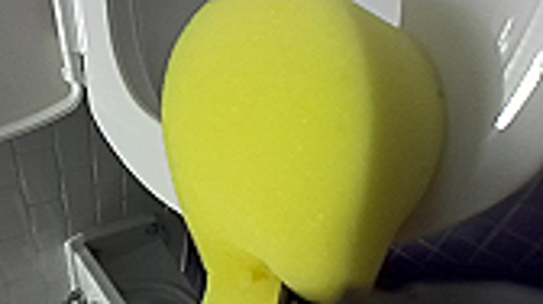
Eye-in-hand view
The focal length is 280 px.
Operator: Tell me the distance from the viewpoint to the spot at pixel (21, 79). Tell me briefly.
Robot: Roughly 347 mm from the viewpoint.
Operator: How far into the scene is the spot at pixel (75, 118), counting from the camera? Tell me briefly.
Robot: 643 mm or so.
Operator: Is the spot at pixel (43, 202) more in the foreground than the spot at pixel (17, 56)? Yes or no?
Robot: No.
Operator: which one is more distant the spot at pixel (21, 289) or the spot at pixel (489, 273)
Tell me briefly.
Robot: I think the spot at pixel (21, 289).
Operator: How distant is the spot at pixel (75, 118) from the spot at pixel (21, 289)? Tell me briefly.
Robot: My estimate is 521 mm.
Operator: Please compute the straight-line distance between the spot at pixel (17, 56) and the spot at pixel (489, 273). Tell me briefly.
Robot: Around 779 mm, point to point.
